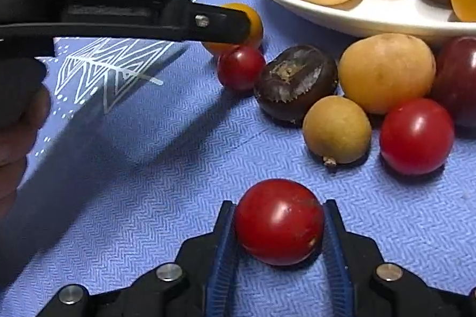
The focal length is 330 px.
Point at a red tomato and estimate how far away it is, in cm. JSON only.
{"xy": [280, 222], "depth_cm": 10.3}
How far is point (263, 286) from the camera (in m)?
0.12
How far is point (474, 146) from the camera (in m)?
0.13
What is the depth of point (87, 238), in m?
0.15
